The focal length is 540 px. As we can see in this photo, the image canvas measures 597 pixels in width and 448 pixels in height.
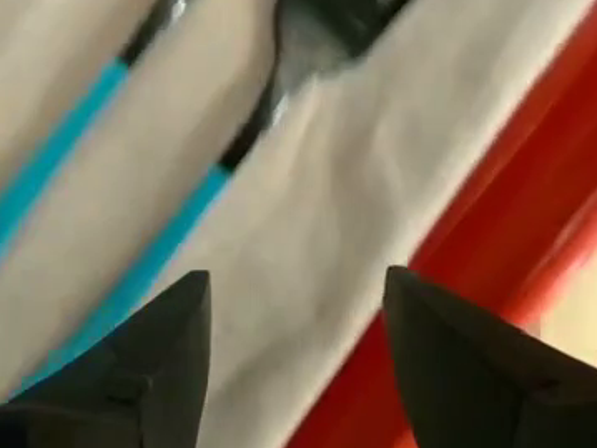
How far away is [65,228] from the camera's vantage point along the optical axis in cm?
11.6

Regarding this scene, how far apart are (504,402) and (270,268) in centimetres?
7.1

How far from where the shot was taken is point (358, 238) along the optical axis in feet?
0.43

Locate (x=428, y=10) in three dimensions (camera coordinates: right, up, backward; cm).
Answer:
(2.9, 4.9, -12.4)

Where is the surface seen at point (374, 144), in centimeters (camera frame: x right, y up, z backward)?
(1.7, 1.9, -12.6)

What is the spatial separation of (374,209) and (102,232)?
0.207 feet

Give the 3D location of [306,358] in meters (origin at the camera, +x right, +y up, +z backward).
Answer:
(0.002, -0.033, -0.133)

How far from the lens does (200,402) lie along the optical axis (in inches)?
3.59

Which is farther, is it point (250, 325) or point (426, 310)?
point (250, 325)

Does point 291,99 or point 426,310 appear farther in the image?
point 291,99

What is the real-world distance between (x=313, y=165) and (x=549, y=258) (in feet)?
0.19

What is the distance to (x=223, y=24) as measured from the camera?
116mm

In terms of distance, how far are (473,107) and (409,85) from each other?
15 millimetres

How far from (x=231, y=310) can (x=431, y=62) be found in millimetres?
74

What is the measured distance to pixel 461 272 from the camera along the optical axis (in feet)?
0.43

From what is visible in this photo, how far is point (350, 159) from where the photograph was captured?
0.416 feet

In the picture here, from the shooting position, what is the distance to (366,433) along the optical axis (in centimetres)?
12.8

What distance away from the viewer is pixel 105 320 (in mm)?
122

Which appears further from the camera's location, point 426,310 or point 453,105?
point 453,105

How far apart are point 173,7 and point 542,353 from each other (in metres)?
0.10

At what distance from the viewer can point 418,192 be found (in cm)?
12.8
